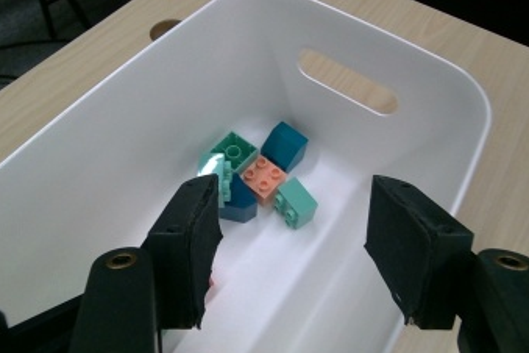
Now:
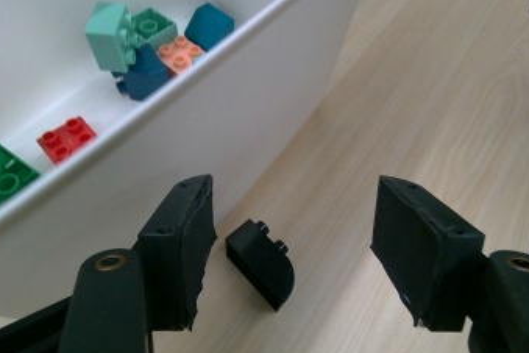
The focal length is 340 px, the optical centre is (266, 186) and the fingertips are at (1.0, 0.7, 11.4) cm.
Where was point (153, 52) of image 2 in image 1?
[239, 178]
